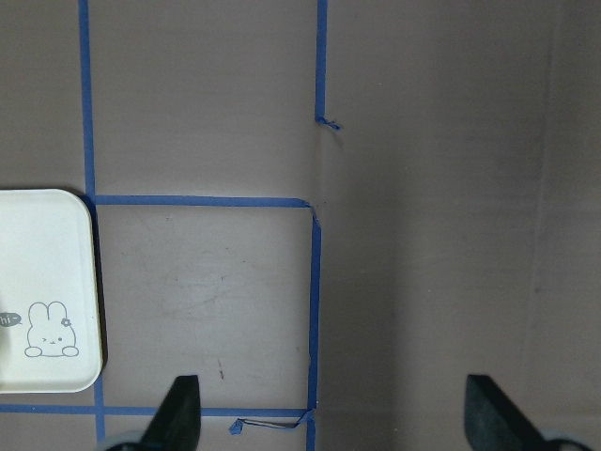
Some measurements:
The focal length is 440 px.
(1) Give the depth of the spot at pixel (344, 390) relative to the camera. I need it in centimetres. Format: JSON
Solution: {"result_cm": 49.5}
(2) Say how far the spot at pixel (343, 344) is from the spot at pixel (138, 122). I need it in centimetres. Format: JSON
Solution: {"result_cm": 32.4}
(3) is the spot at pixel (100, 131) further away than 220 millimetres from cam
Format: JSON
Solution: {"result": true}
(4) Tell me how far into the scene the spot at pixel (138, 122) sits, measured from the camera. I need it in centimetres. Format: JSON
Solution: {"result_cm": 45.3}
